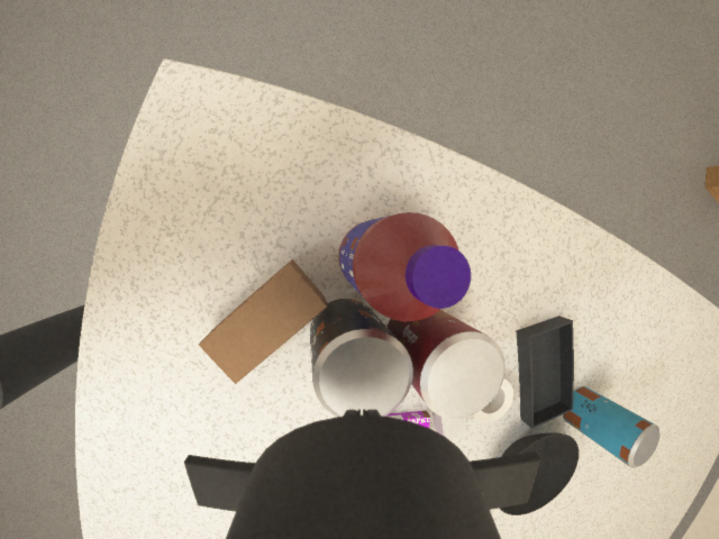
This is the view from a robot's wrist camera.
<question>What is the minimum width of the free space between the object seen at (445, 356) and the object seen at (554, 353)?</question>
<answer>0.08 meters.</answer>
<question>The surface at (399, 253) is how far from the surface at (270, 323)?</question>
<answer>0.14 meters.</answer>
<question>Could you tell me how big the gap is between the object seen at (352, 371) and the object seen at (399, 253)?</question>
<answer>0.01 meters.</answer>
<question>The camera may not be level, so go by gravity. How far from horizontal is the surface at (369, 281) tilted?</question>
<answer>59°.</answer>
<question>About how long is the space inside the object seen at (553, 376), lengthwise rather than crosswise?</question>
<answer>0.11 meters.</answer>
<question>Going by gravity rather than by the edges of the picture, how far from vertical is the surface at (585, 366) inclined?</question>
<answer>90°.</answer>
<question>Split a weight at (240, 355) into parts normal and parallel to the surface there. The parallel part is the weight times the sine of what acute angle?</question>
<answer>0°.</answer>
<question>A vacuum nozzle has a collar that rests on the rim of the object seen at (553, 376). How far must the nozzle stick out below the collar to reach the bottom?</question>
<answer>0.02 meters.</answer>
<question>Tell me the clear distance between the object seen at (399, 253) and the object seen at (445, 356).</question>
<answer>0.02 meters.</answer>
